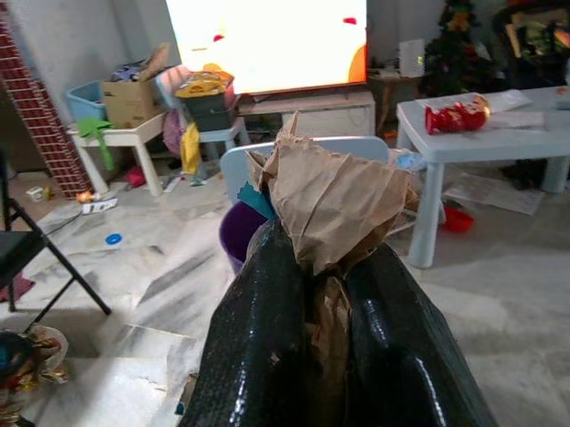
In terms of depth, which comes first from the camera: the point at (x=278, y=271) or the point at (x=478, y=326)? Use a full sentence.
Looking at the point at (x=278, y=271) and the point at (x=478, y=326), what sits nearer the lens is the point at (x=278, y=271).
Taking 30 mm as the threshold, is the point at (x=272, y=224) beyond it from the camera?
yes
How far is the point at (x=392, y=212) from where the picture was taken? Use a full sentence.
The scene depth at the point at (x=392, y=212) is 65 mm.
